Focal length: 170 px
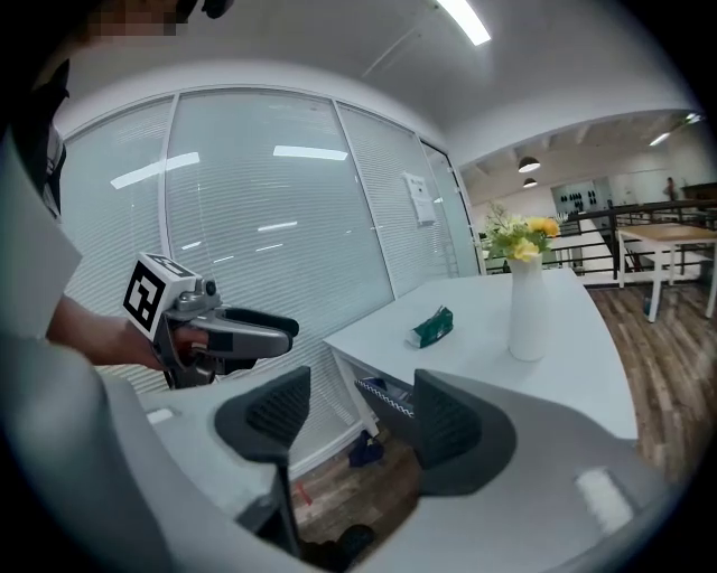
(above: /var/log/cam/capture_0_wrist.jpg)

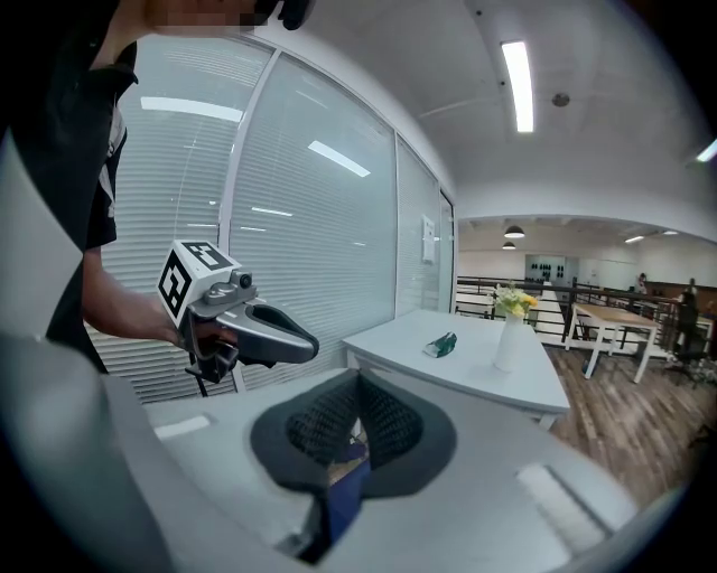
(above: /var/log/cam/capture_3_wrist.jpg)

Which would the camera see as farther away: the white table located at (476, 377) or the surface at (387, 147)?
The surface at (387, 147)
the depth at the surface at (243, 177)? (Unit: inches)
Roughly 20 in
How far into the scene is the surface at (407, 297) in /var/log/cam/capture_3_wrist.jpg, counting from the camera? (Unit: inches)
Roughly 58 in
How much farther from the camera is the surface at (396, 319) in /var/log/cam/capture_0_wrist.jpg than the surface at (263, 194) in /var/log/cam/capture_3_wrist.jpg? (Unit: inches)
9 in
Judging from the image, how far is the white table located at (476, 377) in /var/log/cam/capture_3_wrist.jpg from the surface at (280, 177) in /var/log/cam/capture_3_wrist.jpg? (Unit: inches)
Roughly 45 in
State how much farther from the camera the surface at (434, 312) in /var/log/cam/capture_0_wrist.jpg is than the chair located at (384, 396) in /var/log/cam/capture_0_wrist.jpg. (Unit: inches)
Roughly 17 in
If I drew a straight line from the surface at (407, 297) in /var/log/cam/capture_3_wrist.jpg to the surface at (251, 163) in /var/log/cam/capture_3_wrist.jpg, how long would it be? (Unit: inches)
Roughly 55 in
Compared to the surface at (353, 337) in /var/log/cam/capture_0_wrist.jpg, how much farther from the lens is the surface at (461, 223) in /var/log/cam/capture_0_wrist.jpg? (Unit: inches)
Roughly 51 in
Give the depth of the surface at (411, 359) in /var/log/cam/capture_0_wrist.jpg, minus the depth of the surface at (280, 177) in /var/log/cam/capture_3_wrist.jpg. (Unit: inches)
-6 in
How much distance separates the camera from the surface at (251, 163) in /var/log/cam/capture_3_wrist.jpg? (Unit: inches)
Roughly 20 in
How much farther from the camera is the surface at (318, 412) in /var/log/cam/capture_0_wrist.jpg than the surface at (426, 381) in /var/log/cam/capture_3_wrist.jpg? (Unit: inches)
8 in
